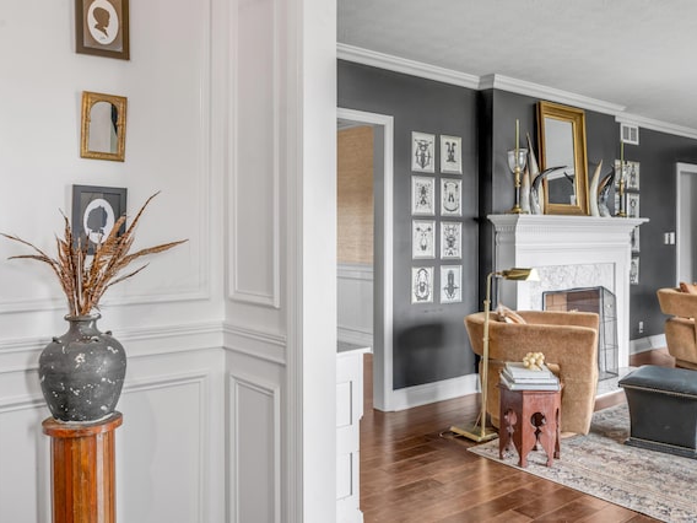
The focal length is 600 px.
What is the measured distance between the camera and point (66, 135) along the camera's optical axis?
2142 mm

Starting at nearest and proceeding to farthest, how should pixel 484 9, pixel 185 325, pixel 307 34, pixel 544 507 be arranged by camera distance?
1. pixel 307 34
2. pixel 185 325
3. pixel 544 507
4. pixel 484 9

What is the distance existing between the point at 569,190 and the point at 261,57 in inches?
166

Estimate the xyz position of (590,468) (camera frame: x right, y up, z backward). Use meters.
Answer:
(1.42, -1.21, -3.49)

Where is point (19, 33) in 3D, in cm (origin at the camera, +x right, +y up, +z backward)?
(-113, 78, -204)

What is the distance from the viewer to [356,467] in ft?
8.78

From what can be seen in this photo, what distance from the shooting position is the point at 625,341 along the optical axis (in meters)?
6.15

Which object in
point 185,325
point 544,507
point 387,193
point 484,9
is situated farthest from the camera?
point 387,193

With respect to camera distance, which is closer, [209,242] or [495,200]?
[209,242]

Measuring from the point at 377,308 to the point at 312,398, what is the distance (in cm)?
266

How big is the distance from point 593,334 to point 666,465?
0.85 metres

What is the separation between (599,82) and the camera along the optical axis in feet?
17.2

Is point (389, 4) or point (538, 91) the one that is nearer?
point (389, 4)

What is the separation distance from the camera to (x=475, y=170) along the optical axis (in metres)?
5.21

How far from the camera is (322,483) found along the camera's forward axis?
82.6 inches

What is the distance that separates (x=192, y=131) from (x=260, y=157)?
0.37 meters

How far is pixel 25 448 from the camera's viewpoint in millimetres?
2075

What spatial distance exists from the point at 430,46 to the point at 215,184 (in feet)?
7.94

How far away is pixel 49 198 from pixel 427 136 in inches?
131

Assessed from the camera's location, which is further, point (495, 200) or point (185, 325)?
point (495, 200)

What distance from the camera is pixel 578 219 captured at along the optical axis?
5481mm

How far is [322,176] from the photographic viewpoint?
2.07 metres

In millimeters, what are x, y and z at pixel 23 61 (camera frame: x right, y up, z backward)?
(-1122, 689, -2056)
